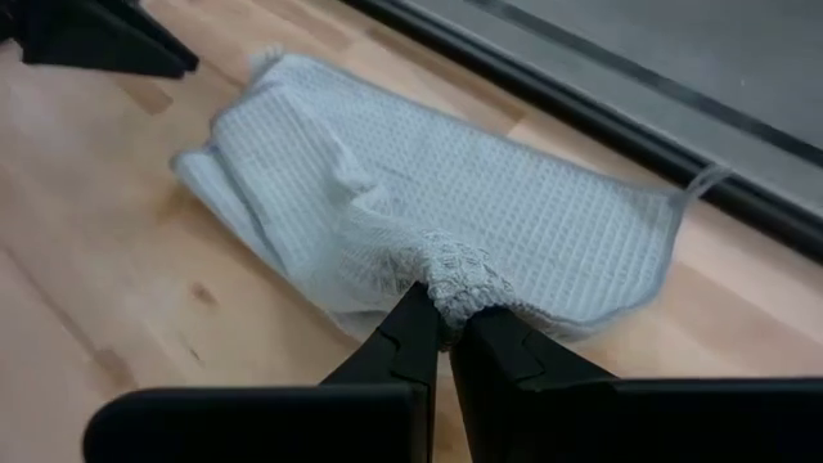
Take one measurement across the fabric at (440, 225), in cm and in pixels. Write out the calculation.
Real span ≈ 34.3 cm
Endpoints: (180, 155), (660, 285)
Span in pixels = √((660 − 180)² + (285 − 155)²) = 497 px
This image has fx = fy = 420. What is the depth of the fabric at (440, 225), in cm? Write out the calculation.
Depth = focal length × real span / span in pixels = 420 × 34.3 / 497 = 29.0 cm
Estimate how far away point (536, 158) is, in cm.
31.8
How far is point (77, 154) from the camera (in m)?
0.344
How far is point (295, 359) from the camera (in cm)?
26.0
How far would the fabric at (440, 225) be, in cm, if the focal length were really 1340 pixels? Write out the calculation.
Depth = focal length × real span / span in pixels = 1340 × 34.3 / 497 = 92.5 cm
